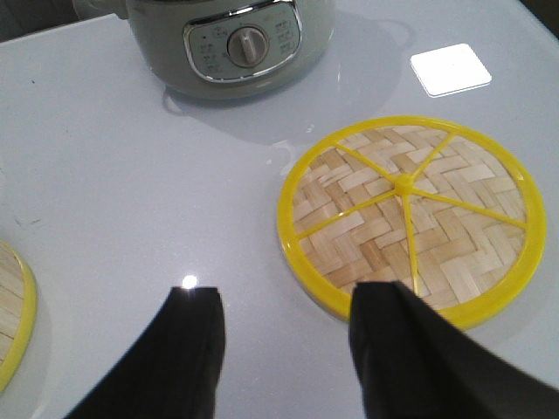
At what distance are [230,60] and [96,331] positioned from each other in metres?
0.285

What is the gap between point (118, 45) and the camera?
2.087 feet

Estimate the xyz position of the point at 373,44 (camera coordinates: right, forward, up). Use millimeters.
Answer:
(121, 543, 194)

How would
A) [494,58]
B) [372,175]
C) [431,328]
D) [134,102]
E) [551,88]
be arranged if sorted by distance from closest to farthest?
[431,328] → [372,175] → [551,88] → [494,58] → [134,102]

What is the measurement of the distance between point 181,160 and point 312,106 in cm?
16.1

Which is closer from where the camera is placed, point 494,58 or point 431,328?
point 431,328

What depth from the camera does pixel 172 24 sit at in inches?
16.75

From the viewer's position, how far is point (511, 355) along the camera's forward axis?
0.311 meters

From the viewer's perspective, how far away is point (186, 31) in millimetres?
423

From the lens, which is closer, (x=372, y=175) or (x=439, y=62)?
(x=372, y=175)

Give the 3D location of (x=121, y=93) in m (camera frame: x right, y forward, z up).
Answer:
(-0.203, 0.568, 0.138)

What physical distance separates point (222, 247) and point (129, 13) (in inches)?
10.48

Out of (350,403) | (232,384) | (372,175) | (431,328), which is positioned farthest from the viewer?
(372,175)

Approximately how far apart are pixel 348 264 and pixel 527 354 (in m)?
0.139

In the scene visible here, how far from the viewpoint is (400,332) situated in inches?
3.56

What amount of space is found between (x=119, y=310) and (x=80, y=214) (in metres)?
0.129

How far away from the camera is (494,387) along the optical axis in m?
0.069

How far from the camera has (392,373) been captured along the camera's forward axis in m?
0.080

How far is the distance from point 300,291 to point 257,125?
8.29 inches

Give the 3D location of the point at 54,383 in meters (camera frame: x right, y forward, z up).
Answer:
(-0.179, 0.351, -0.149)

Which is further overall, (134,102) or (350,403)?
(134,102)

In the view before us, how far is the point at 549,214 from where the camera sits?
0.371m

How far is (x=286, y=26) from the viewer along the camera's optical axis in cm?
43.9
